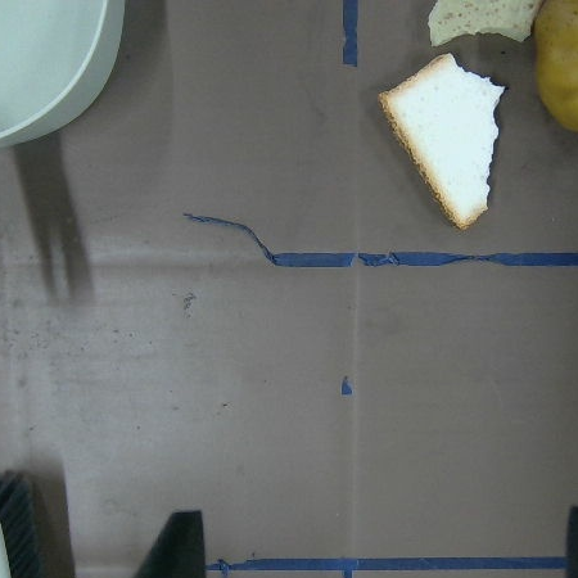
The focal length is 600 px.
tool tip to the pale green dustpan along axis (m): 0.272
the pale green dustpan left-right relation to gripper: left
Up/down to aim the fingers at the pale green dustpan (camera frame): up
